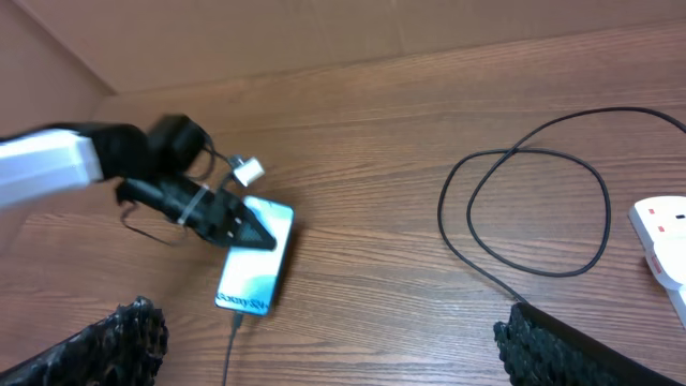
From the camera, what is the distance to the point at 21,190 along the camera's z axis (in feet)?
1.02

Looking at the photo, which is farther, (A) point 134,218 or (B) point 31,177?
(A) point 134,218

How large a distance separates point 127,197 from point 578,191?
58.8cm

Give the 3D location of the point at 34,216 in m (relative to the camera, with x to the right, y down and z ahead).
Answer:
(-0.733, 0.059, 0.827)

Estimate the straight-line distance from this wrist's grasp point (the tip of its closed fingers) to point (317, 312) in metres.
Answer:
0.42

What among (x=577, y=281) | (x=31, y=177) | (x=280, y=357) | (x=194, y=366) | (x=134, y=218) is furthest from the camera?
(x=134, y=218)

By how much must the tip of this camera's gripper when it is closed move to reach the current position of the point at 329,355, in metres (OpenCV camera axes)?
(-0.013, 0.182, 0.363)

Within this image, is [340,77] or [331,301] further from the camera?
[340,77]

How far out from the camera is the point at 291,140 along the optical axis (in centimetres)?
67.6

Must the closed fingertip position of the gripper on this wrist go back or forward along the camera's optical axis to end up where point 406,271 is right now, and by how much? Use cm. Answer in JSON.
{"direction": "forward", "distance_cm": 38.6}

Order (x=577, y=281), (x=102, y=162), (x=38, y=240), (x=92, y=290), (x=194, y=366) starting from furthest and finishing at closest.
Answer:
(x=38, y=240) → (x=92, y=290) → (x=194, y=366) → (x=577, y=281) → (x=102, y=162)

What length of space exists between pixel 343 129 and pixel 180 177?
0.996 ft

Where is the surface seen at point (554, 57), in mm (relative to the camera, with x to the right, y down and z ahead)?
(359, -224, 575)

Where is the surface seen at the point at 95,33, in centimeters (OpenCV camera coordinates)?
(-57.4, -37.1, 81.0)

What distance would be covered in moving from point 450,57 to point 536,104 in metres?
0.19

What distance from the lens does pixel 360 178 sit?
58.0 cm

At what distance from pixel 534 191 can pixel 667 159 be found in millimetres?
162

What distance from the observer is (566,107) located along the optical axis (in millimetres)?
524

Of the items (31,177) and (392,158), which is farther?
(392,158)

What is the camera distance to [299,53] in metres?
0.74

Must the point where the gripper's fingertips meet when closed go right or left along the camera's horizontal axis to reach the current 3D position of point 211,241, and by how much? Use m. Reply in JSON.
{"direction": "left", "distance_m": 0.169}

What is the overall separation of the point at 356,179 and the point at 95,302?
1.727 ft

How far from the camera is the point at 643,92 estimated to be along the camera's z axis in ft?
1.63

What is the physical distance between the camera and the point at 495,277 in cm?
42.0

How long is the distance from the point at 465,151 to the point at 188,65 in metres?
0.69

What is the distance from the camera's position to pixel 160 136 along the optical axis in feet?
1.44

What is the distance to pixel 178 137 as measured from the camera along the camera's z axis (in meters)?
0.46
